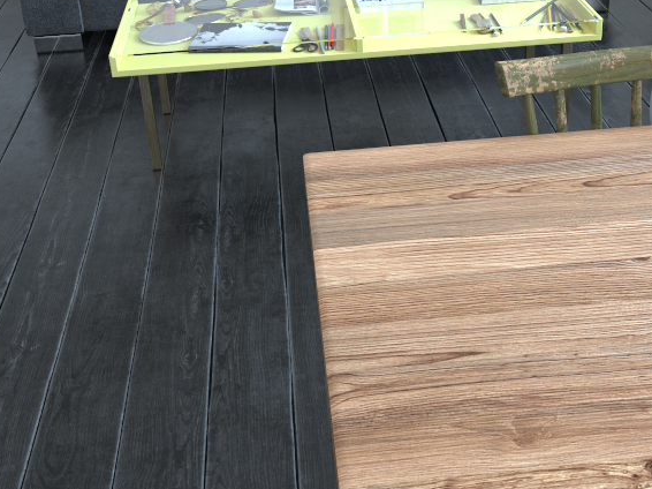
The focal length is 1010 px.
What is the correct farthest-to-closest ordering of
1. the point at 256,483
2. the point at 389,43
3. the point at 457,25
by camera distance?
the point at 457,25
the point at 389,43
the point at 256,483

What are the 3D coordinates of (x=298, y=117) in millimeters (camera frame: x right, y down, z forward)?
(-90, -424, 3359)

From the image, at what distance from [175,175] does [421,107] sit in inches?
34.3

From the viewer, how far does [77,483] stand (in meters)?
1.96

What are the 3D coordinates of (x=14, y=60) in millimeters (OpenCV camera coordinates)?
(-1223, -723, 3984)

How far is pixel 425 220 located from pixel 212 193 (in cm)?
169

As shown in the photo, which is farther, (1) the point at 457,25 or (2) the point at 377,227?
(1) the point at 457,25

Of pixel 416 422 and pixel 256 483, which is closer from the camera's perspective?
pixel 416 422

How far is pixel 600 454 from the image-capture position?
923 millimetres

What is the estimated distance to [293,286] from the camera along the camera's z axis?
2489mm

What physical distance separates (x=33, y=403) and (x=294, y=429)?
0.56m

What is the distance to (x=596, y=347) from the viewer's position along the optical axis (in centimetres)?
106

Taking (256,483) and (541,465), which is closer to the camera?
(541,465)

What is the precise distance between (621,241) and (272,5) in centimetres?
1127

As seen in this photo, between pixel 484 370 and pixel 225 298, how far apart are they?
1482 millimetres

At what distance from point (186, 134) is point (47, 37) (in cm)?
107

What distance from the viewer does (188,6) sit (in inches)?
472

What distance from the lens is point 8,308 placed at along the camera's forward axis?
2.48 m

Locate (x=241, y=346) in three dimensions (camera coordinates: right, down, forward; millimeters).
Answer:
(-188, 226, 2290)

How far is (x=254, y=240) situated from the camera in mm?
2684

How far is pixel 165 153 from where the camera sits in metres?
3.17

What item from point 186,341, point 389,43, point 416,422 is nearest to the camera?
point 416,422

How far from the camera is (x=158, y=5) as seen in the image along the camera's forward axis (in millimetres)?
12020
